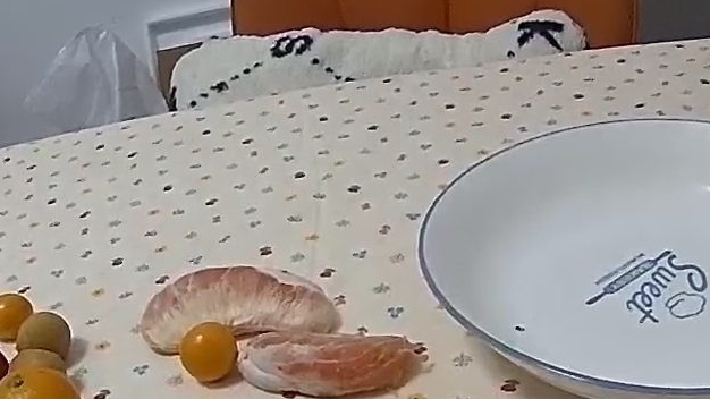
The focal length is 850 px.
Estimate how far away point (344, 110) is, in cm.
59.1
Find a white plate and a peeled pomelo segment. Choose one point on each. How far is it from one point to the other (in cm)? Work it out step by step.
White plate: at (651, 263), depth ~ 35.7 cm
Peeled pomelo segment: at (254, 298), depth ~ 38.0 cm
Difference in the image plane ~ 17.8 cm
Depth difference = 38.0 - 35.7 = 2.3 cm
Straight-line distance = sqrt(difference in the image plane**2 + depth difference**2) = sqrt(17.8**2 + 2.3**2) = 17.9 cm
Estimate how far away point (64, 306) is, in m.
0.439
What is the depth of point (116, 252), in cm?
47.8
